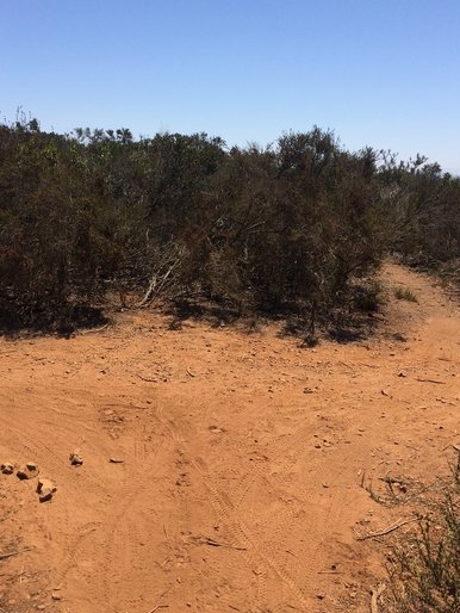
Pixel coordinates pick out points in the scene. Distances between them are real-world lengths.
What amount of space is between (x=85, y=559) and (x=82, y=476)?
1.02 meters

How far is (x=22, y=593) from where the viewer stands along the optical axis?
11.4 ft

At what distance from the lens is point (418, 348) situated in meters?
8.75

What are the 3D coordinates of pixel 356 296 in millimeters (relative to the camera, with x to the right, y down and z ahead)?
(2381, -191, 10727)

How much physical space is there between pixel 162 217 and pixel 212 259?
1627 millimetres

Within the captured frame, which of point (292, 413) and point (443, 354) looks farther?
point (443, 354)

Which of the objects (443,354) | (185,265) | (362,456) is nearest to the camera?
(362,456)

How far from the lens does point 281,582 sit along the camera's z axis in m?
3.79

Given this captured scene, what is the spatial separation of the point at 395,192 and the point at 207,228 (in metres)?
8.95

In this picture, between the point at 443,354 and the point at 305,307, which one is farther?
the point at 305,307

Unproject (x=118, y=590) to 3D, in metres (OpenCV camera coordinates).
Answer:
(-0.71, 1.80, 3.63)

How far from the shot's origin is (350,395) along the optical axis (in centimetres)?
676

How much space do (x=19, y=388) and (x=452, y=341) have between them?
6.57 meters

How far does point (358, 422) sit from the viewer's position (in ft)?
19.9

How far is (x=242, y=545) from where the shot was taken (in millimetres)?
4133

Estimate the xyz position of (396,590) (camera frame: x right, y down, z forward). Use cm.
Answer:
(104, 177, 357)

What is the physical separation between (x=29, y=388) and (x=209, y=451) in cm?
224

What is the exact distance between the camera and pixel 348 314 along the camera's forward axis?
1026cm

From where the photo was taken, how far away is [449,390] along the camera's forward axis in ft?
23.1

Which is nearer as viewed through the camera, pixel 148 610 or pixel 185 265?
pixel 148 610

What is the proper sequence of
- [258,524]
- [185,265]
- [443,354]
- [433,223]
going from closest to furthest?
[258,524], [443,354], [185,265], [433,223]

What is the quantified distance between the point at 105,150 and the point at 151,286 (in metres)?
4.55

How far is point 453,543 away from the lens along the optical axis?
10.1ft
